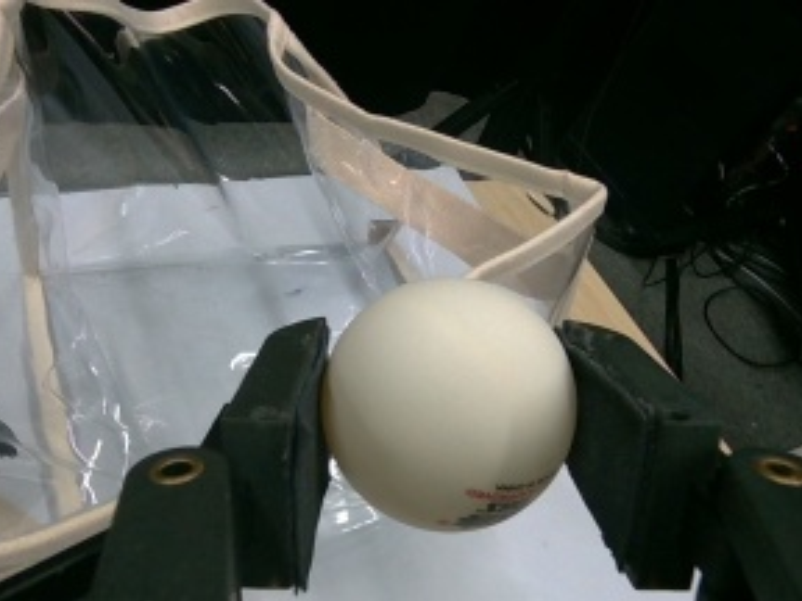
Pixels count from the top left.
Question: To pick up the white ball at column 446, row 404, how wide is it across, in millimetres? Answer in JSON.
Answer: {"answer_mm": 37}

